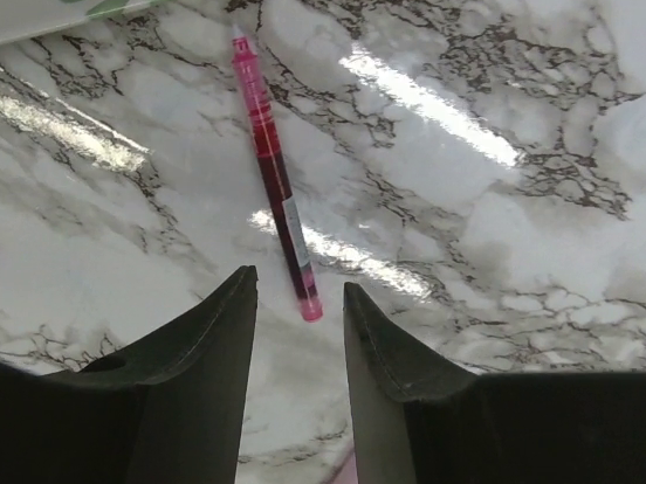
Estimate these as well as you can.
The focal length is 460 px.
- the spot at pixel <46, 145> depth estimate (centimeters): 15.6
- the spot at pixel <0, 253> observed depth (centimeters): 17.0
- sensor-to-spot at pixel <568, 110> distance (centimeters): 18.4
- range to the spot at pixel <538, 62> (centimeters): 17.3
